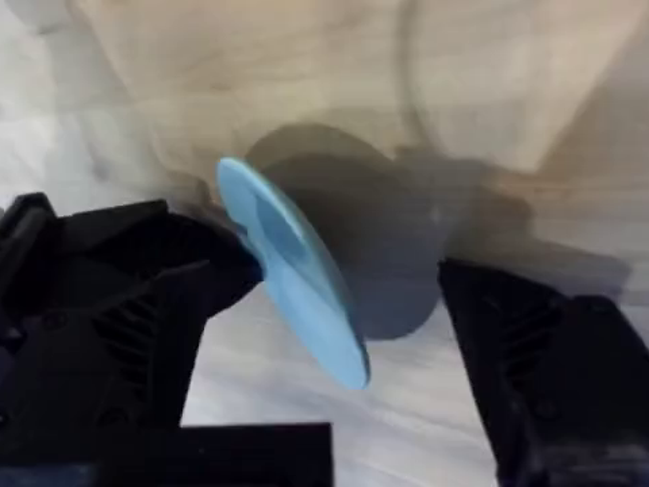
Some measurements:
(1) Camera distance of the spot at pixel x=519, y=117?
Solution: ~16.2cm
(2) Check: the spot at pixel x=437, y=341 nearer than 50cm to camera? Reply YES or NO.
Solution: YES
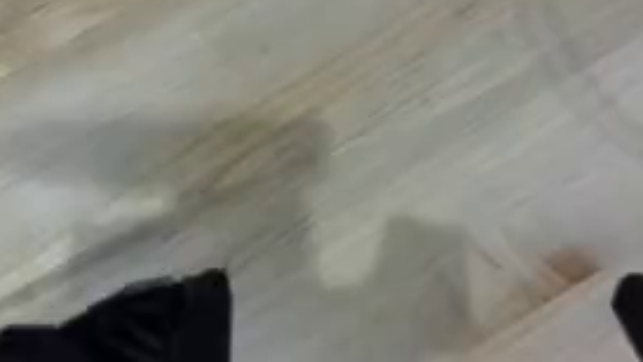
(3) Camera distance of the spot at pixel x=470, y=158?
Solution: ~43.3cm
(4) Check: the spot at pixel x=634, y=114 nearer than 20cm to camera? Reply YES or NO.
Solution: NO
